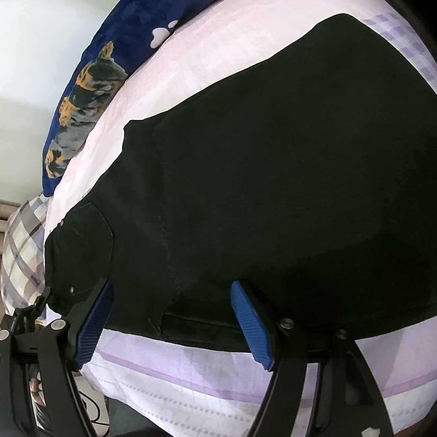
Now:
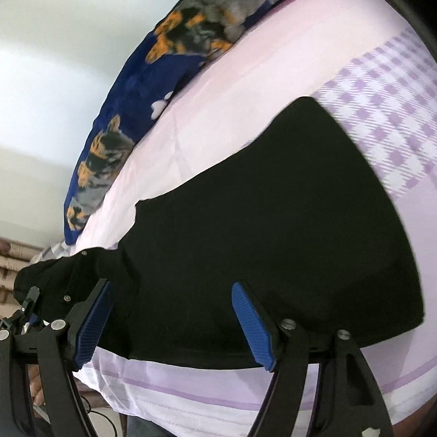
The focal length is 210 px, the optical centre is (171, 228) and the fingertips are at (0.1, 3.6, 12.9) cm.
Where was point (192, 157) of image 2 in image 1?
[199, 74]
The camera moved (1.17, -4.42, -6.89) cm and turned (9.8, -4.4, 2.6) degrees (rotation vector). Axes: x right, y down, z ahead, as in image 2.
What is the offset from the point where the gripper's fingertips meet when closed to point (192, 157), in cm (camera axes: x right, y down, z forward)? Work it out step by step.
Same point in image 1: (199, 74)
Lens distortion: too large to triangulate
Depth ≈ 27.8 cm
Right of the camera ≈ 2.8 cm
Down from the camera ≈ -9.8 cm
Offset = (right, down, depth) - fingertips = (2.8, -9.8, 27.8) - (0.1, 3.6, 12.9) = (2.7, -13.4, 14.9) cm
If I closed now, would that point be between the fingertips? no
